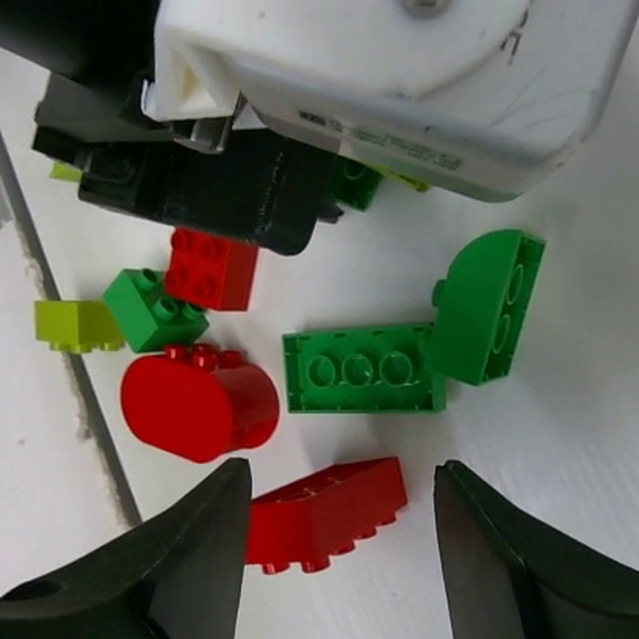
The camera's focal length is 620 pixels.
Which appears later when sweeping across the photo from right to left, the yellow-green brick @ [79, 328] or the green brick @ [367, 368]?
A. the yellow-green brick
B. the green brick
A
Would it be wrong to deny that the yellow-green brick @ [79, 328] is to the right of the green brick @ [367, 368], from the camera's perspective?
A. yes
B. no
B
